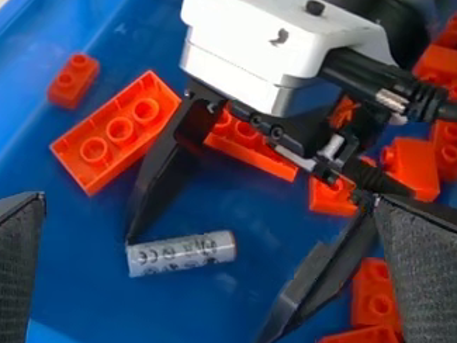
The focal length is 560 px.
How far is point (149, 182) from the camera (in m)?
0.230
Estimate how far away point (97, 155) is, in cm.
25.1
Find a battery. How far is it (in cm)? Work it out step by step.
Location: (180, 253)
Opposite edges: (129, 261), (234, 245)
Span in pixels = √((234 - 129)² + (261 - 245)²) = 106 px
Physical span ≈ 4.4 cm
Distance = focal length · physical span / span in pixels = 560 · 4.4 / 106 = 23.2 cm
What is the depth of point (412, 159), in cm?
25.4
